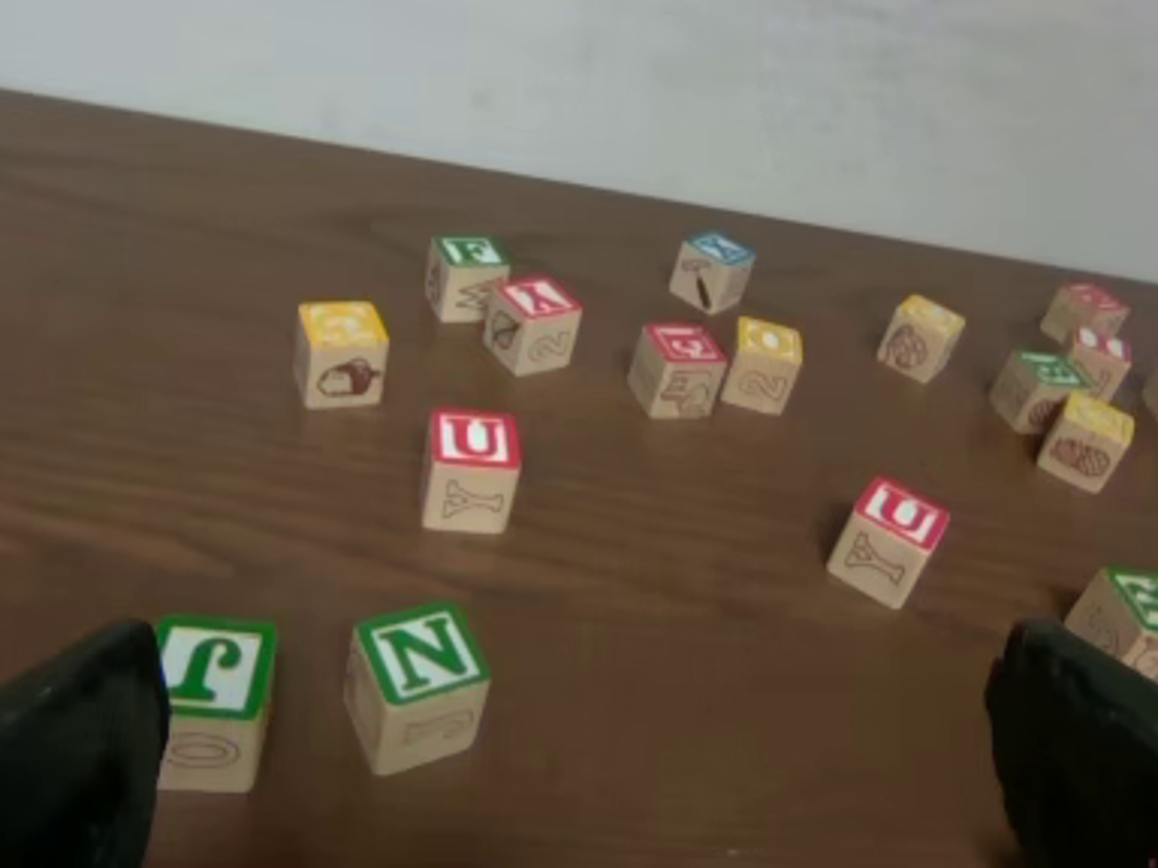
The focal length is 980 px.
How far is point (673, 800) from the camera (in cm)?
27.4
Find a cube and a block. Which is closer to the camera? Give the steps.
Cube: at (897, 525), depth ≈ 35.1 cm
Block: at (420, 673), depth ≈ 25.5 cm
Compare the depths: 25.5 < 35.1
Closer to the camera: block
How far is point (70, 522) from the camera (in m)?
0.310
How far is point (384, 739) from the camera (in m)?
0.252
